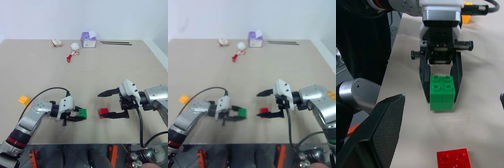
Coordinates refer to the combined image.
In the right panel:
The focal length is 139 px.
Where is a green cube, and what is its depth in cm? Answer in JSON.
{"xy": [444, 92], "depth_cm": 17.2}
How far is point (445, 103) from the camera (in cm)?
18.3
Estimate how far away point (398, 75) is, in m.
0.243
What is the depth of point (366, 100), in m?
0.383
